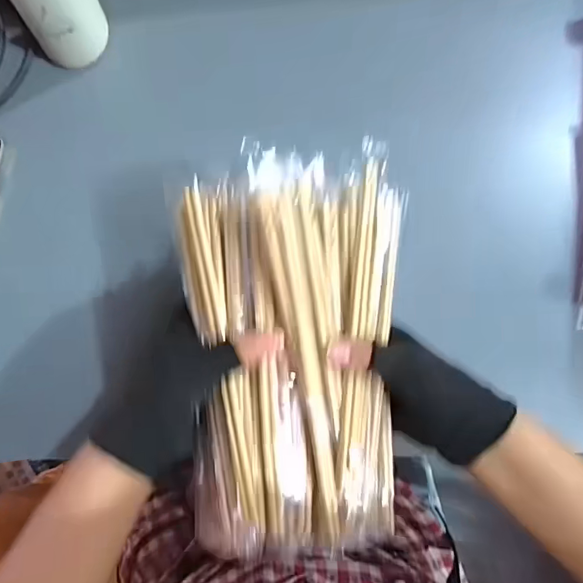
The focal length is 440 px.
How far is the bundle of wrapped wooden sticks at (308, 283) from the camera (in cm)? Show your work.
Opposite edges: (271, 147), (295, 554)
True span ≈ 28.9 cm
Span in pixels = √((295 − 271)² + (554 − 147)²) = 408 px
Depth = focal length × true span / span in pixels = 440 × 28.9 / 408 = 31.2 cm
